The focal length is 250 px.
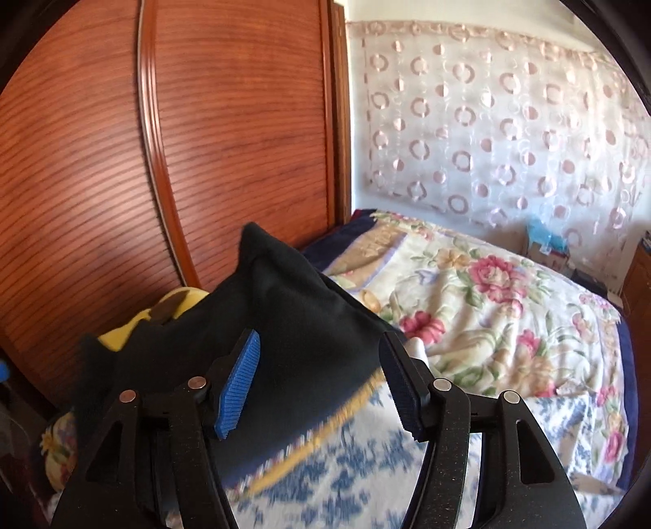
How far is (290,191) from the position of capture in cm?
87.4

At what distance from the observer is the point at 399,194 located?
5.874 ft

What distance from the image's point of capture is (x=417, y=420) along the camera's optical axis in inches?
2.56

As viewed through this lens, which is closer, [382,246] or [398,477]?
[398,477]

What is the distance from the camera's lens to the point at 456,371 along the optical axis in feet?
1.627

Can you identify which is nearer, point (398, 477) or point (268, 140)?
point (398, 477)

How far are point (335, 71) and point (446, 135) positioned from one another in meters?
0.964

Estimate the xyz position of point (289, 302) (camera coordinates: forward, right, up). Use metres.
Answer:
(0.190, -0.023, -0.024)

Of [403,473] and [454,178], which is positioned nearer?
[403,473]

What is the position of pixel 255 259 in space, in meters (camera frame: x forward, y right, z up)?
(0.238, -0.062, 0.010)

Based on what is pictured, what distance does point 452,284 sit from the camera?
75.9 cm

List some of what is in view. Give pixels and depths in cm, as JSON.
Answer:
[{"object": "pink-flowered blanket", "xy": [488, 301], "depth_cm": 66.9}]

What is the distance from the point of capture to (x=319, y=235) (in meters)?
1.102

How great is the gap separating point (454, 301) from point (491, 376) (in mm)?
284

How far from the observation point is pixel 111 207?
17.34 inches

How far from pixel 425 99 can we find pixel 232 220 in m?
1.491

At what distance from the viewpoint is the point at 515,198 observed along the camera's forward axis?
1212 mm

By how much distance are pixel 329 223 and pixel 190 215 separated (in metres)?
0.657
